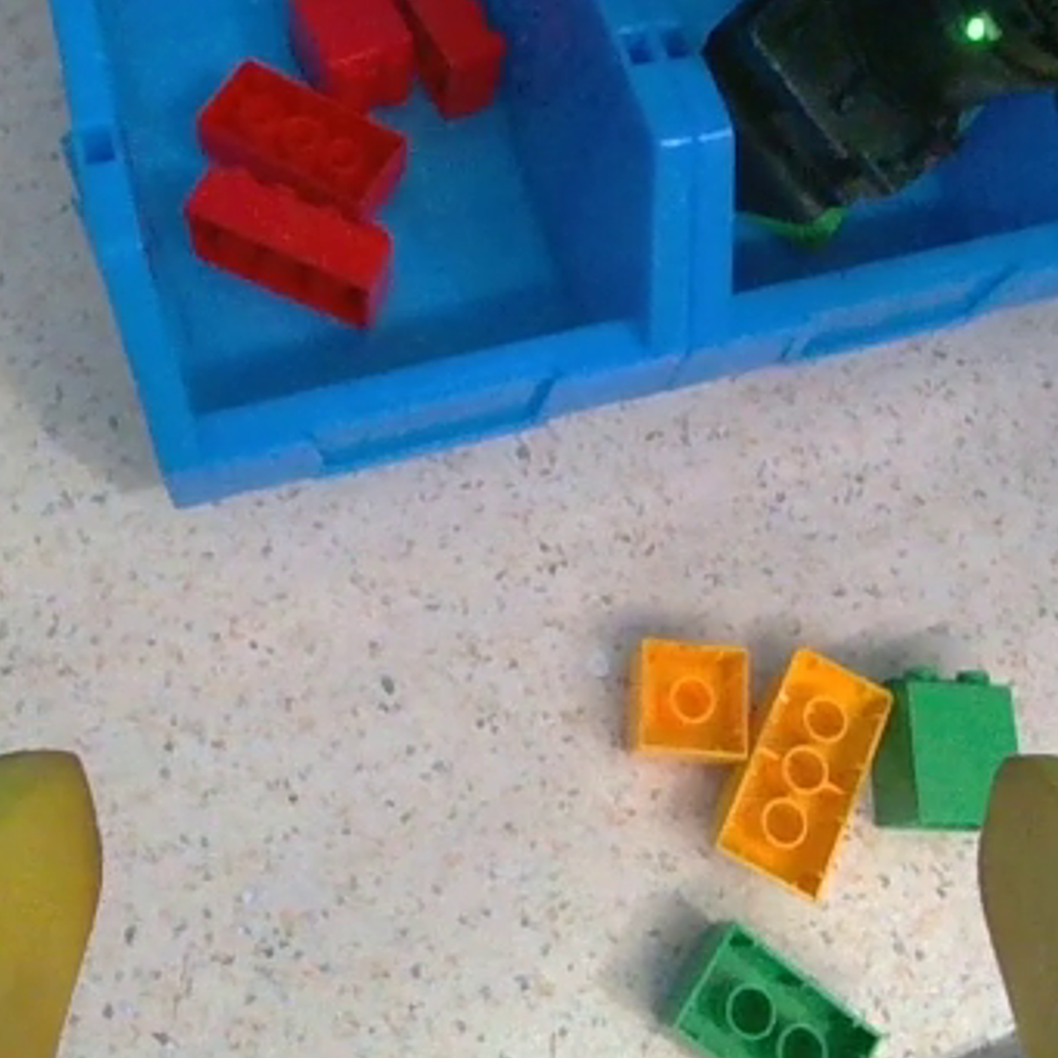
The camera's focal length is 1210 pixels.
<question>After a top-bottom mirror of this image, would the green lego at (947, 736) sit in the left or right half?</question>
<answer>right</answer>
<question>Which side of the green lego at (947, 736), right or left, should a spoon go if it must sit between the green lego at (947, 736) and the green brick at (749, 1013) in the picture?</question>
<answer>left</answer>
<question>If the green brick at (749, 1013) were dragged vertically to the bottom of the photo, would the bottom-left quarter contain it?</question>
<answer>no</answer>
